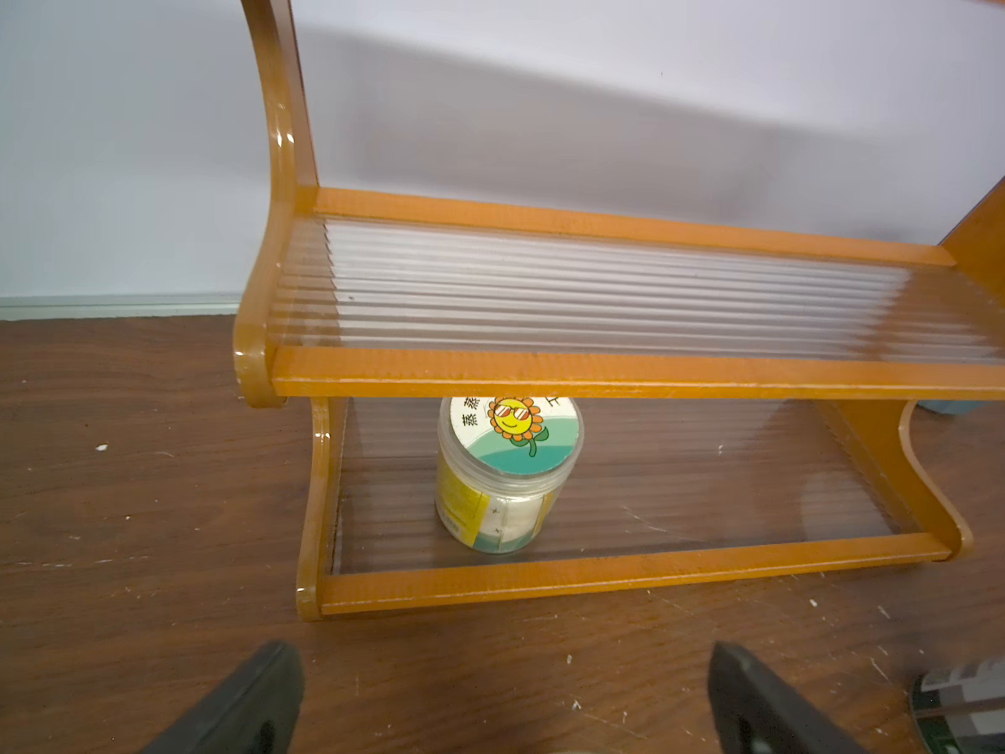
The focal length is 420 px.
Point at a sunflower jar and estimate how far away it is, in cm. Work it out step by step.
Pixel: (507, 439)
Opposite edges: (437, 475), (568, 475)
Size in pixels = 568 - 437 = 131 px
Real size ~ 7.7 cm
Depth = focal length * real size / size in pixels = 420 * 7.7 / 131 = 24.7 cm
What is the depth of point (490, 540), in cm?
27.0
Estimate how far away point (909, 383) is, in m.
0.228
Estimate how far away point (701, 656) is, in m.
0.279
